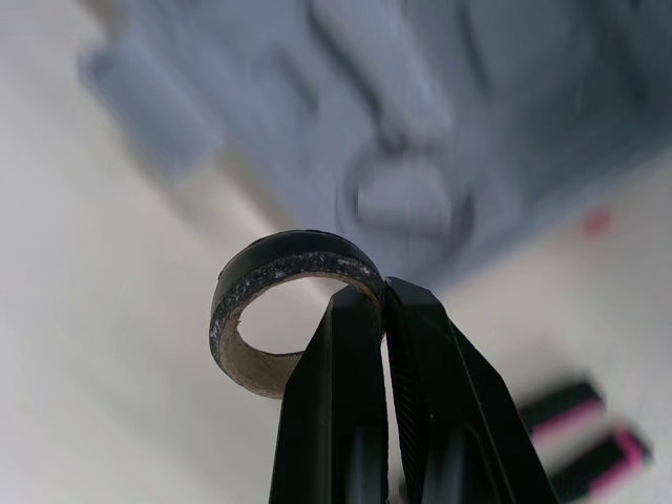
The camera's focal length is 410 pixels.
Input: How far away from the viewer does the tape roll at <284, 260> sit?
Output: 7.4 centimeters.
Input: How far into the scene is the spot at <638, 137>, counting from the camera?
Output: 12.0 centimeters.
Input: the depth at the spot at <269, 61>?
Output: 11.9 centimeters.
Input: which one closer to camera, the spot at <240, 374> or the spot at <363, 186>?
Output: The spot at <240, 374>.
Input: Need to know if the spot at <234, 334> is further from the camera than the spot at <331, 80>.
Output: No.
